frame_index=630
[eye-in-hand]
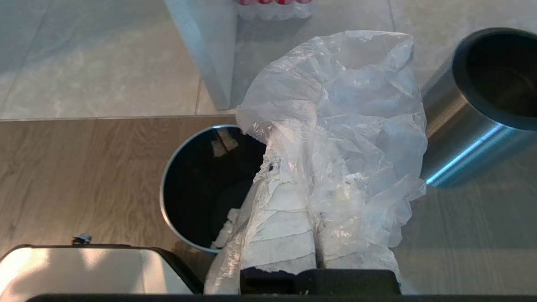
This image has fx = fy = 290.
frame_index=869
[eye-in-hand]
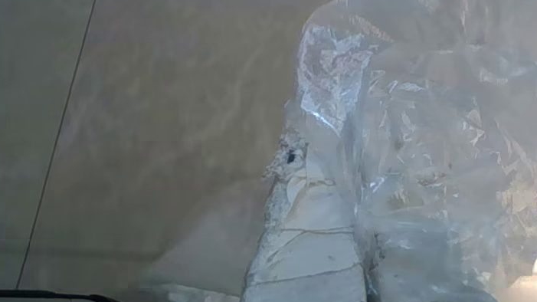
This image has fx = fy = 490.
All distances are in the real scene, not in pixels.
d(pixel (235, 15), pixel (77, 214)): 423 millimetres
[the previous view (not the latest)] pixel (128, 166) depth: 799 millimetres
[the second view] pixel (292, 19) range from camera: 862 millimetres
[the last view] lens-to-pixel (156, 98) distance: 836 millimetres
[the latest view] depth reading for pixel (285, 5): 875 millimetres
